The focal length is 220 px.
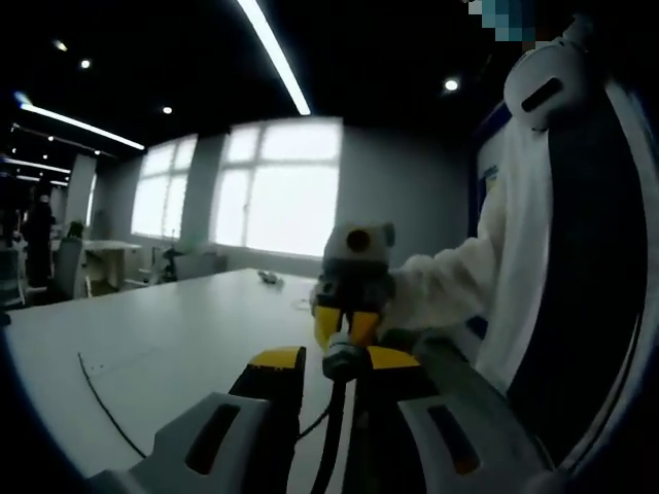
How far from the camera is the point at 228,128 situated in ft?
8.24

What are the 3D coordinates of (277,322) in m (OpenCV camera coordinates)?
(-0.234, 0.312, 0.869)

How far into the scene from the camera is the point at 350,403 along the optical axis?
0.41m

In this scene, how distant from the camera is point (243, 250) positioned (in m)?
2.59

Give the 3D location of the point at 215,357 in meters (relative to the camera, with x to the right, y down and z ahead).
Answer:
(-0.335, 0.311, 0.505)

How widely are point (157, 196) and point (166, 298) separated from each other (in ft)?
10.05

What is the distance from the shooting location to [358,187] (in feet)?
7.71

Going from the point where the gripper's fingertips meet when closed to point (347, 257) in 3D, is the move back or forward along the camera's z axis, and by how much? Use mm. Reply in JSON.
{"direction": "forward", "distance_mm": 131}

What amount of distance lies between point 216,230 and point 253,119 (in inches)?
62.82

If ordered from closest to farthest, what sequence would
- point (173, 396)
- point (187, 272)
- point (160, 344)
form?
point (173, 396), point (160, 344), point (187, 272)

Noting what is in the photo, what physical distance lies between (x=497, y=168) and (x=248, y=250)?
291.3cm

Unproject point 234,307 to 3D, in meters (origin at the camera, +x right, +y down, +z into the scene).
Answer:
(-0.479, 0.283, 0.960)

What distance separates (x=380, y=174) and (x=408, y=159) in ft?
1.28

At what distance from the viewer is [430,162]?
2213mm

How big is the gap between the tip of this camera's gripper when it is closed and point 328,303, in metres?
0.08

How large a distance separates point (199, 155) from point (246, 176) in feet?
3.22

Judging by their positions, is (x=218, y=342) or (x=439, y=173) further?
(x=439, y=173)

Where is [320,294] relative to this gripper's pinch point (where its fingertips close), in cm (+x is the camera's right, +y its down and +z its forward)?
(-1.5, -1.4, 9.3)

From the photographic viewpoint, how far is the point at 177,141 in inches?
104.05

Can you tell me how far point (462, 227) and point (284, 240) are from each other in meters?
2.09

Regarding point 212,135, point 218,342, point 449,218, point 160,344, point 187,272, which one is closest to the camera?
point 160,344

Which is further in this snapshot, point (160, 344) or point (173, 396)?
point (160, 344)

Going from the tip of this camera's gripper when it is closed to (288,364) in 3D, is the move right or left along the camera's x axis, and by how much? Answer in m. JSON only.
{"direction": "left", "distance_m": 0.022}

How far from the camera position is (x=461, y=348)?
195.8 centimetres

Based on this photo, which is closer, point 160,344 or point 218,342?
point 160,344

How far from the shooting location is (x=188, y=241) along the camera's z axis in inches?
104.14

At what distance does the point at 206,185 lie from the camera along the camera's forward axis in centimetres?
258.4
